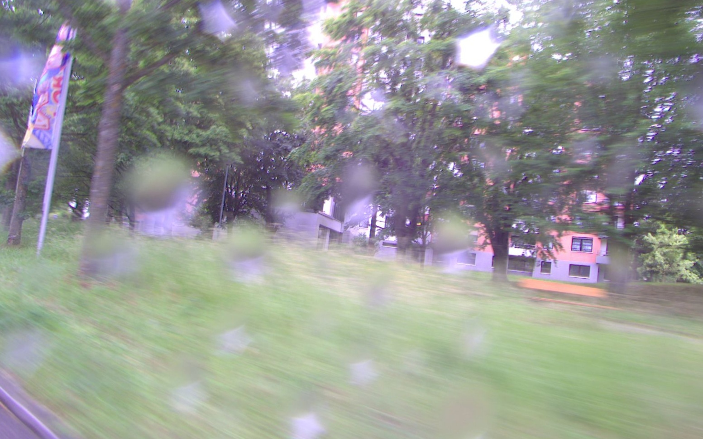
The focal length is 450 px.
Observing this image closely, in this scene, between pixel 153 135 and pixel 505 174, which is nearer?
pixel 153 135

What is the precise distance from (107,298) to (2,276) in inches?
138

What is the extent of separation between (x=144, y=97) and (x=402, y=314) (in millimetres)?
6093

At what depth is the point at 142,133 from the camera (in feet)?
56.4

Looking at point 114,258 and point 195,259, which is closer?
point 114,258

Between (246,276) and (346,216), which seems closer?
(246,276)

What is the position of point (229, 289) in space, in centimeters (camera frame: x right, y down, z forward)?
(-195, 109, 729)

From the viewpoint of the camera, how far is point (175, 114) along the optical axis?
34.3ft

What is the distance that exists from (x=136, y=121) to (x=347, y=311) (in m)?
12.9

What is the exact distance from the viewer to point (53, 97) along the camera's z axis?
1241cm

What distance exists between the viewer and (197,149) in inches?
832

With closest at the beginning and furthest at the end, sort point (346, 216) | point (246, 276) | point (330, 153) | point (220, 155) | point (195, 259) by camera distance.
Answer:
point (246, 276), point (195, 259), point (330, 153), point (220, 155), point (346, 216)

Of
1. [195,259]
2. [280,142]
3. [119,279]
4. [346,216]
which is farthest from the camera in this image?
[346,216]

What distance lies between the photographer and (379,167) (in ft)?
99.0

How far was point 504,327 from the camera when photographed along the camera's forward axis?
5226 mm

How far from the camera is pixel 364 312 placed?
5.44m

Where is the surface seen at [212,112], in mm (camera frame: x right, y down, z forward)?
(-2367, -1756, 8030)

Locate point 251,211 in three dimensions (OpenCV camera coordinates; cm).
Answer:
(-935, -66, 4315)

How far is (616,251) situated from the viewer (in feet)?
53.9

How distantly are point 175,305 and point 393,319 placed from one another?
3.79 meters

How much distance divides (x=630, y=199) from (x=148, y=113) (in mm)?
18191

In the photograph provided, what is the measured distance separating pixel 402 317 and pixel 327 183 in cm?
1909

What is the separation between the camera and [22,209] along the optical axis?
15719 millimetres
